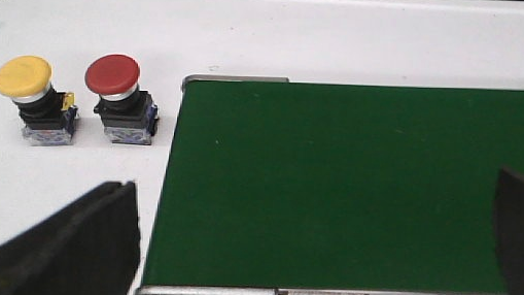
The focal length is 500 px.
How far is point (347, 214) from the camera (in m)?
0.315
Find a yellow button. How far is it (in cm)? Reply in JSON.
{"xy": [24, 75], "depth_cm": 36.8}
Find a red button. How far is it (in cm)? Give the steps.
Position in the image: (113, 73)
Edge pixels: (85, 74), (139, 74)
Size in pixels = 139 - 85 = 54 px
Physical size ≈ 3.8 cm
Depth = focal length × physical size / size in pixels = 500 × 3.8 / 54 = 35.2 cm
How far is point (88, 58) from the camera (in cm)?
47.7
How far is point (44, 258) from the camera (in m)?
0.069
